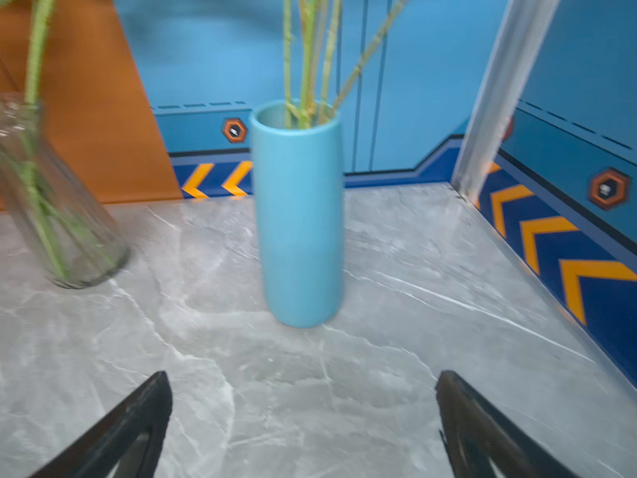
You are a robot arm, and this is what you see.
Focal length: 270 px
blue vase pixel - (299, 215)
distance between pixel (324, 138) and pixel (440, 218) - 13.3 inches
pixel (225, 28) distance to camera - 15.1 inches
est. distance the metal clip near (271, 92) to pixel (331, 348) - no metal clip in view
